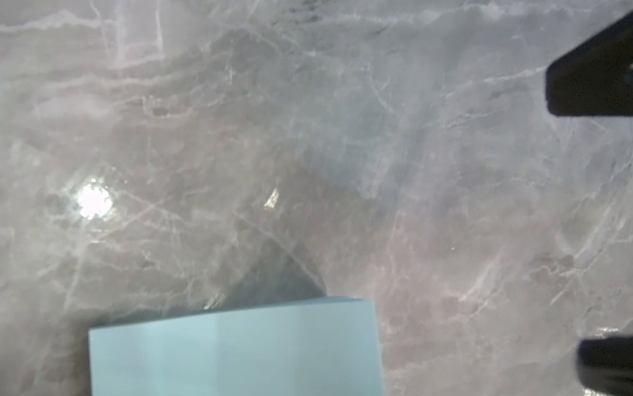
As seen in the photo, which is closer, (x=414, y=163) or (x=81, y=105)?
(x=81, y=105)

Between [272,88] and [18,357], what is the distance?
0.107 m

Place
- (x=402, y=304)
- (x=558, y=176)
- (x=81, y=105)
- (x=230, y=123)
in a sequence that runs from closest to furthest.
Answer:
(x=81, y=105) < (x=230, y=123) < (x=402, y=304) < (x=558, y=176)

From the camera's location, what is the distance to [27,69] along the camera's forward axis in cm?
9.7

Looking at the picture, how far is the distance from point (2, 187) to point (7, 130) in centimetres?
1.4

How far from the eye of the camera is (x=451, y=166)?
0.580 ft

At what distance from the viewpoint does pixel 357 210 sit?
14.7 cm

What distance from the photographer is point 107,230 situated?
100mm

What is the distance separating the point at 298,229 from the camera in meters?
0.133

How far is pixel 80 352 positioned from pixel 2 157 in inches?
2.03

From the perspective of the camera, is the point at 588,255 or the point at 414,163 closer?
the point at 414,163

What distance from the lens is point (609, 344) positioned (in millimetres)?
75

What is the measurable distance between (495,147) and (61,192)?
175 millimetres

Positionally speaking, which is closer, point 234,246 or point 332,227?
point 234,246

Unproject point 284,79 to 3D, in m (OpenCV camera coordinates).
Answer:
(-0.013, -0.038, 0.141)

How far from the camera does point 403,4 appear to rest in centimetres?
17.8

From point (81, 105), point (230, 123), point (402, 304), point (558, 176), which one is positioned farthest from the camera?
point (558, 176)

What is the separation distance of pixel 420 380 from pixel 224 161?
10.3 centimetres

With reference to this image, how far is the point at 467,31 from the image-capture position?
7.75 inches

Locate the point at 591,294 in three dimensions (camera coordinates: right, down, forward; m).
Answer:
(0.127, 0.045, 0.212)

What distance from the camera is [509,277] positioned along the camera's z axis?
0.184 meters

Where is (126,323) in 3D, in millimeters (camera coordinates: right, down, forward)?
(-53, 32, 98)

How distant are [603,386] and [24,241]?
0.128 metres
